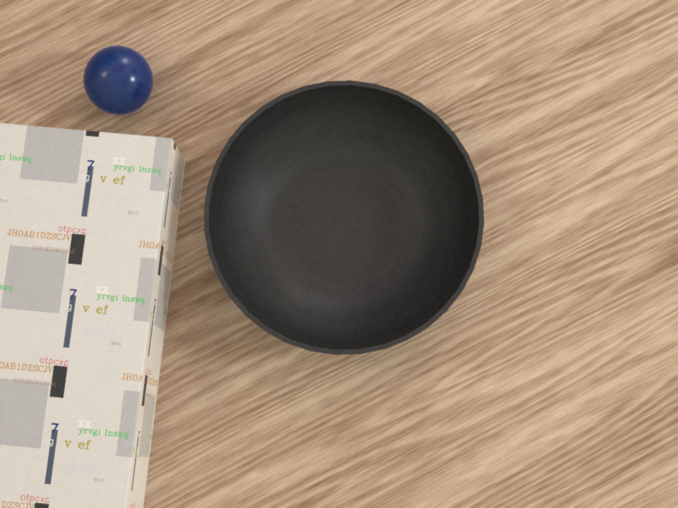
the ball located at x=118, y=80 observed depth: 695 mm
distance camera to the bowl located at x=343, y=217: 718 mm
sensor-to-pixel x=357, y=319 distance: 696 mm
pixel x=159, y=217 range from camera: 664 mm
